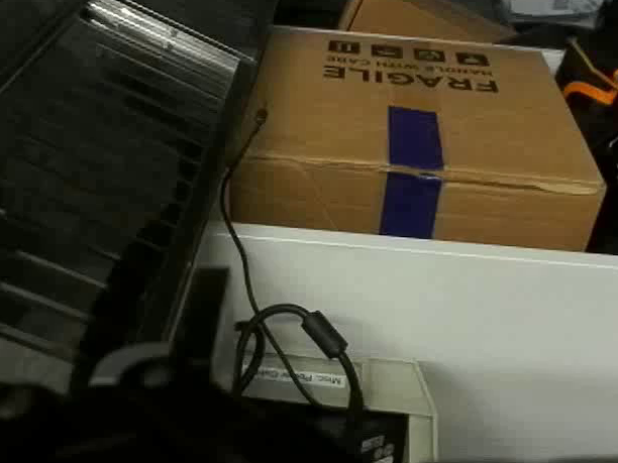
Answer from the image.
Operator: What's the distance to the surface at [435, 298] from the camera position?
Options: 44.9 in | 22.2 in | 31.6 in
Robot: 22.2 in
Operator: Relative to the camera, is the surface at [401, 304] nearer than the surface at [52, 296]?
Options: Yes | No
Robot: No
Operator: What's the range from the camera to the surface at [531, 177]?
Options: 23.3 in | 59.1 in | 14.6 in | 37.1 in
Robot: 23.3 in
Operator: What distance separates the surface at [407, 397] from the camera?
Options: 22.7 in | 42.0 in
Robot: 22.7 in
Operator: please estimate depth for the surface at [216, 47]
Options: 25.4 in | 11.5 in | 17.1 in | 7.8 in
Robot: 25.4 in
